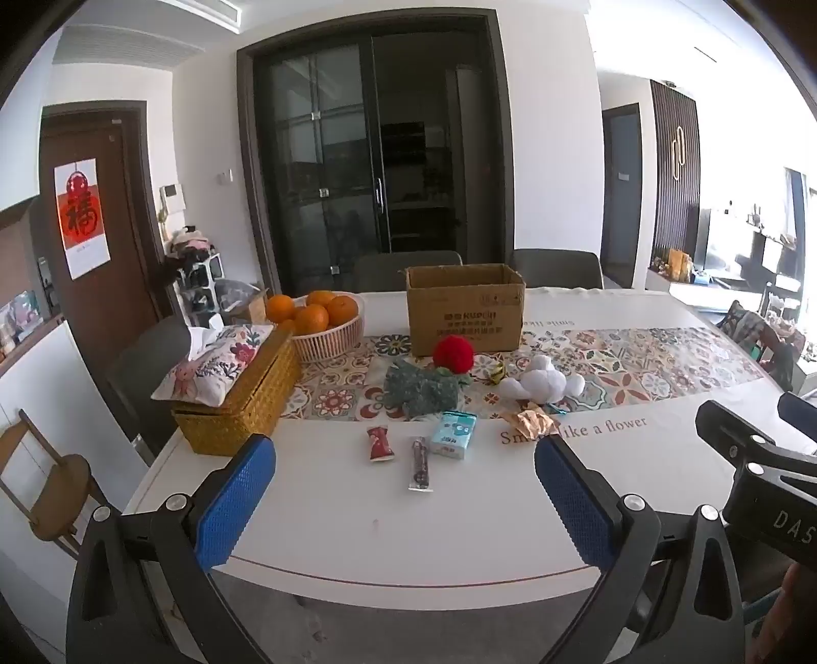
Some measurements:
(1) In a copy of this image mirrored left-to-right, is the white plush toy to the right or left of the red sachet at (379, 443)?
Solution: left
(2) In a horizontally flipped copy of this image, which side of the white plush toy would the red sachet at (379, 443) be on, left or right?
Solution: right
